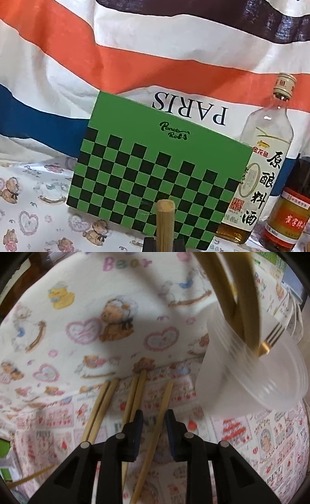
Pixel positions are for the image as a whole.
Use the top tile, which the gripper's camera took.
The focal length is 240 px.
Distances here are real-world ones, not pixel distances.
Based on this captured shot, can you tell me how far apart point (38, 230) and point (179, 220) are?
0.596 ft

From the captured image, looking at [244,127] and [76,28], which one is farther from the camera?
[244,127]

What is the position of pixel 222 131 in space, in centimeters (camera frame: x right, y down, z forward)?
(10.9, 0.7, 38.1)

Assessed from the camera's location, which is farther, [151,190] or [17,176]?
[17,176]

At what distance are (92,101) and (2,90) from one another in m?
0.132

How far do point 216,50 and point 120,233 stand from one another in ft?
0.908

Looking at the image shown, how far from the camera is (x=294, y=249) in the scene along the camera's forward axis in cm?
34.5

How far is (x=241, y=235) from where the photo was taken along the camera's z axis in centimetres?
30.1

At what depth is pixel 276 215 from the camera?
0.323 meters

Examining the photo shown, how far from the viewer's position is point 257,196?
0.981ft

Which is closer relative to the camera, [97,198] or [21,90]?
[97,198]

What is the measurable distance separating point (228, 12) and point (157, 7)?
9.6 centimetres

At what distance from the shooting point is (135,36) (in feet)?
1.022

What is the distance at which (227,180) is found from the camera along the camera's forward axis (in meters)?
0.245

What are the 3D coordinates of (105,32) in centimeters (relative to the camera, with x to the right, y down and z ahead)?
(-6.8, -13.4, 31.5)

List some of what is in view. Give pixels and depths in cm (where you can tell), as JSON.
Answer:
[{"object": "wooden chopstick", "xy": [164, 230]}, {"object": "green chequered box", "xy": [158, 172], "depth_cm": 24.5}]

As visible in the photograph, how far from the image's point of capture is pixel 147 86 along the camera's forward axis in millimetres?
354

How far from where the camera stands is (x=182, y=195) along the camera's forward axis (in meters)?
0.246
